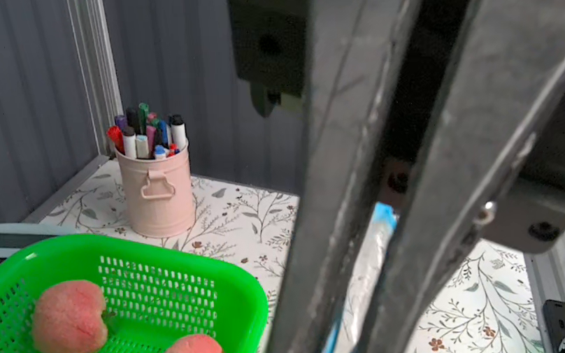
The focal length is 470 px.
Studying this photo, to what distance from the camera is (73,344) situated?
45.7 cm

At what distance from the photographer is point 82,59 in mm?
832

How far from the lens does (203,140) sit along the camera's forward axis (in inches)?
33.90

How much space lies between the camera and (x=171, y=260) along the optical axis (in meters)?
0.498

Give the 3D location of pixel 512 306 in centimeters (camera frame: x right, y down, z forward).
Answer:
(31.2, 16.4, 59.0)

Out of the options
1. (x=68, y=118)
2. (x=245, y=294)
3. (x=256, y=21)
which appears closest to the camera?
(x=256, y=21)

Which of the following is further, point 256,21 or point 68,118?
point 68,118

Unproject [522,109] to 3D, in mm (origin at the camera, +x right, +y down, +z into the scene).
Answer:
(40, -10, 76)

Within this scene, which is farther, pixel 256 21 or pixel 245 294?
pixel 245 294

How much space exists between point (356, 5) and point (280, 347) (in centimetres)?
5.4

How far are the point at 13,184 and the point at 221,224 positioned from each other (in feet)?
0.939

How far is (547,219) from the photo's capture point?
110 millimetres

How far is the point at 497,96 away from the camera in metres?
0.077

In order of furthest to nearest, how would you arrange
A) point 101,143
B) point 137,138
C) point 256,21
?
point 101,143 > point 137,138 > point 256,21

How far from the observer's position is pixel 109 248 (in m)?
0.511

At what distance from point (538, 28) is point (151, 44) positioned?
0.792 m

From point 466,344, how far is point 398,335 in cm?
53.7

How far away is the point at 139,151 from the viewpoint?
2.075ft

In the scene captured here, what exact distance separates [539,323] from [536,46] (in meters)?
0.605

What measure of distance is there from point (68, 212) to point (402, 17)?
0.727 m

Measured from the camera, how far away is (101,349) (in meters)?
0.508

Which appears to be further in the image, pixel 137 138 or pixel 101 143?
pixel 101 143

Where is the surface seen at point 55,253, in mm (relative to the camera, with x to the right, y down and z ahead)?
(-229, 78, 500)
